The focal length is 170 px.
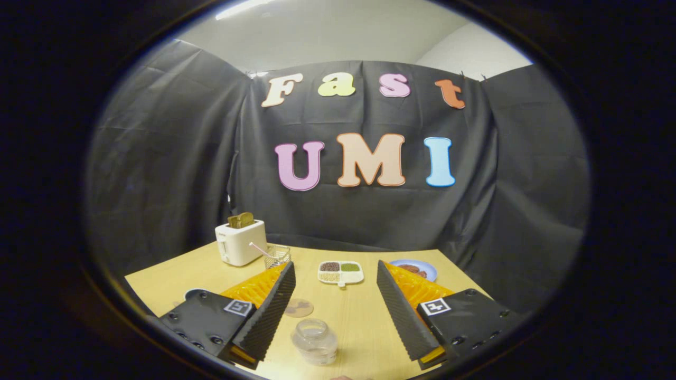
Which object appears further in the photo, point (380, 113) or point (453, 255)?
point (380, 113)

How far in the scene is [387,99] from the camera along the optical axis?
81.9 centimetres

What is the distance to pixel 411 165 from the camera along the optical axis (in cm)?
80.8

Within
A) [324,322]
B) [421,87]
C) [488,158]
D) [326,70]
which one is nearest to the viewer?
[324,322]

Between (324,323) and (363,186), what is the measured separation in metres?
0.70

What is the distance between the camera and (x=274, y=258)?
493mm

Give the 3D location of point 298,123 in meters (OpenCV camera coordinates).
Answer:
(-0.268, -0.510, 0.940)

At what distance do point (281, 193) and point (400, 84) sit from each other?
1.07 metres

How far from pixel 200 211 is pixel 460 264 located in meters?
1.59

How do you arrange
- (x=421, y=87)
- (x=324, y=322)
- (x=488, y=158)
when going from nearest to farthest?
(x=324, y=322)
(x=488, y=158)
(x=421, y=87)

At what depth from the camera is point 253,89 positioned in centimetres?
100.9

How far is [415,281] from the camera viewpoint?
98 mm

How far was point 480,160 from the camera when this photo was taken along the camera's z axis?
2.235 feet

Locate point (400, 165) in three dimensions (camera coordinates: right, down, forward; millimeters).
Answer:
(287, -177, 815)

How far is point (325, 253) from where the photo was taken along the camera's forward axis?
71.5cm

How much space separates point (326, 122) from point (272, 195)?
583 millimetres

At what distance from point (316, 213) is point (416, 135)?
0.72 meters

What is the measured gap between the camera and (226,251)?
0.50 meters

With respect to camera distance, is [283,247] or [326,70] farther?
[326,70]

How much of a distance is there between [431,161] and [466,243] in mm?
528

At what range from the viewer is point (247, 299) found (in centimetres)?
7.3

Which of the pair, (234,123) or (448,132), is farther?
(234,123)

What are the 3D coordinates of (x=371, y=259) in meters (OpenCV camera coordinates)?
(0.120, 0.297, 0.664)
